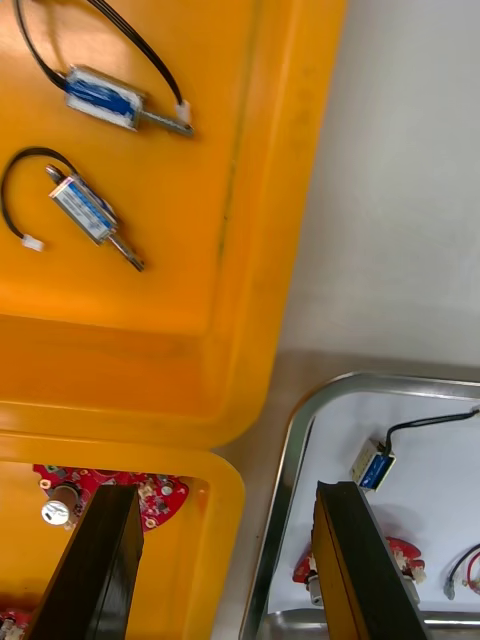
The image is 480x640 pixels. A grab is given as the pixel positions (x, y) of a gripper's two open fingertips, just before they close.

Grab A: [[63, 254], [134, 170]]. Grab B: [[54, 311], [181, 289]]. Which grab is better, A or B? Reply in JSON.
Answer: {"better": "A", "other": "misses"}

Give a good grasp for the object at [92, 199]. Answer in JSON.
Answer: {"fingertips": [[67, 238], [126, 190]]}

